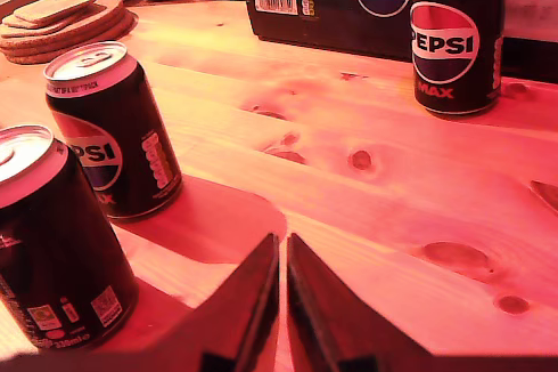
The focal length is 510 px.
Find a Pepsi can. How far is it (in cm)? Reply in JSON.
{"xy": [100, 100], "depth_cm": 31.7}
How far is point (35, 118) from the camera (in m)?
0.552
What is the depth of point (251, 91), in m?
0.511
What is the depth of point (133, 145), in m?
0.342
